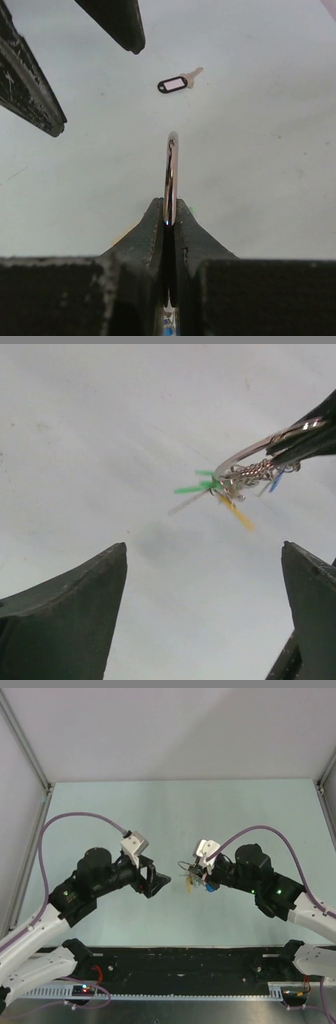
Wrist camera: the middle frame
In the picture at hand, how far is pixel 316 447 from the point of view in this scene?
0.155 m

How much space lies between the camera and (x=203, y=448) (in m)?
0.446

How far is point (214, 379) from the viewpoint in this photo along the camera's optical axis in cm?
50.3

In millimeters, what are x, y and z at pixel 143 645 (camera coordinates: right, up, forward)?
(-26, -147, 338)

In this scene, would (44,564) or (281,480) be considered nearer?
(44,564)

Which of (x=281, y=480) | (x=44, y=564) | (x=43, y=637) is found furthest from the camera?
(x=281, y=480)

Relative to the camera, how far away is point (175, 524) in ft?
1.299

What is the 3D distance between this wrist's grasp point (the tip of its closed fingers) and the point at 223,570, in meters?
0.242

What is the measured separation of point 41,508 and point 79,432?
0.120 metres

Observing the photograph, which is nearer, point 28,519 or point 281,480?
point 28,519

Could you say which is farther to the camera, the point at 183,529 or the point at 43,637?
the point at 183,529

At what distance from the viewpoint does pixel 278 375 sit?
521mm

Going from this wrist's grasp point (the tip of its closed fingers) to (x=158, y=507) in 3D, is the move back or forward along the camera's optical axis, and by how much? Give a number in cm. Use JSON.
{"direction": "forward", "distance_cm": 25.6}

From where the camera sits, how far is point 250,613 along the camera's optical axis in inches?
14.14

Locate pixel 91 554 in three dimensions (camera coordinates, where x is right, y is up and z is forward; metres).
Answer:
(-0.089, -0.050, 0.374)

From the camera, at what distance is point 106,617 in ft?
0.397

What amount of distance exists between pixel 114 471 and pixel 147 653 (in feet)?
0.760

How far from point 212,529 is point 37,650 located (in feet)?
1.100

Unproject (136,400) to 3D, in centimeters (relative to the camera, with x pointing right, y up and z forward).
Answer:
(-4.6, 17.1, 47.0)

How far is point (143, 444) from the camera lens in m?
0.440

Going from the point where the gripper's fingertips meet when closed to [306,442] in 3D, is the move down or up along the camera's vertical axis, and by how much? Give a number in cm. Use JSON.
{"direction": "up", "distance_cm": 5.7}

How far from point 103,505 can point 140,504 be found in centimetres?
4.6

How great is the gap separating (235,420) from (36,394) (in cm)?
29.6

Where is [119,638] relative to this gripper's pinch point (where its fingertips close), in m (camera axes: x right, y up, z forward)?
(-0.071, -0.120, 0.192)

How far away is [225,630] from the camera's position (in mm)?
349

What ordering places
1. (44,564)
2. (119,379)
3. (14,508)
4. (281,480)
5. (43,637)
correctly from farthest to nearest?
(119,379) > (281,480) > (14,508) > (44,564) > (43,637)

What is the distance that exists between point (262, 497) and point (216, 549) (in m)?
0.107
